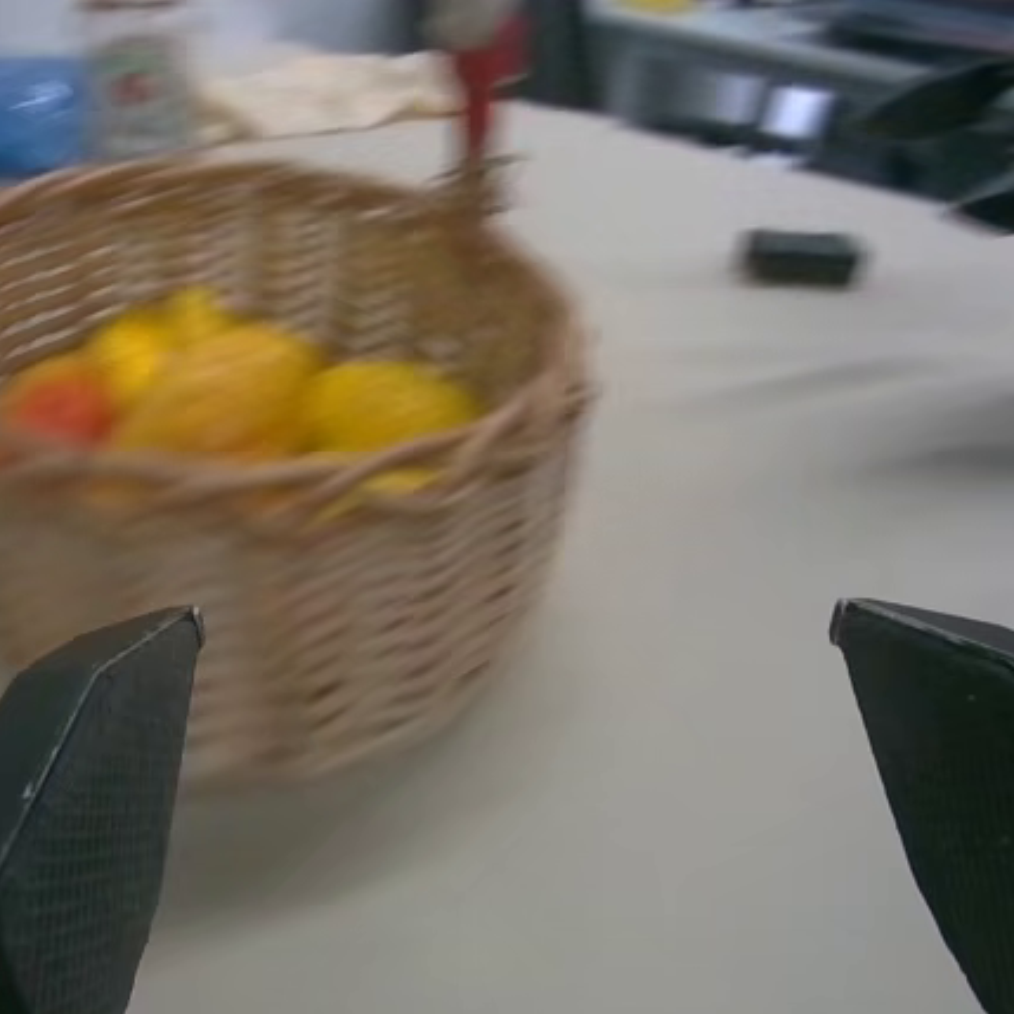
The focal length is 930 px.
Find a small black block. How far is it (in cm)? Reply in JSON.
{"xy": [804, 261], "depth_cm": 54.6}
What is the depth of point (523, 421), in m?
0.210
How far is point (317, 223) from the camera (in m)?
0.341
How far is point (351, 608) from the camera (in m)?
0.204
